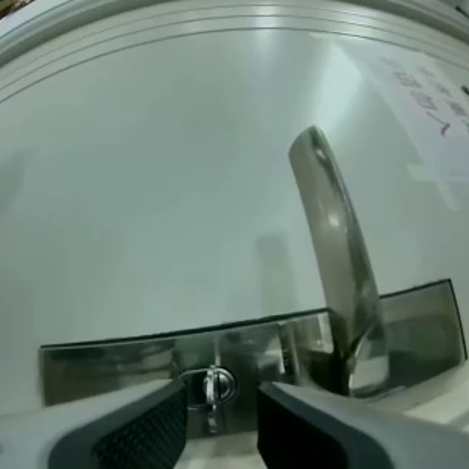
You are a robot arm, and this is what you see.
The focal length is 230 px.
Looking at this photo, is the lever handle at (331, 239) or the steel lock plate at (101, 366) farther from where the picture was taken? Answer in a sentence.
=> Depth comparison of the lever handle at (331, 239) and the steel lock plate at (101, 366): the farther is the steel lock plate.
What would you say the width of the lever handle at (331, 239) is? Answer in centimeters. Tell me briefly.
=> The lever handle at (331, 239) is roughly 2.3 cm across.
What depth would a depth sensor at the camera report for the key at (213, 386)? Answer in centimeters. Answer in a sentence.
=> The range from the camera to the key at (213, 386) is 12.5 cm.
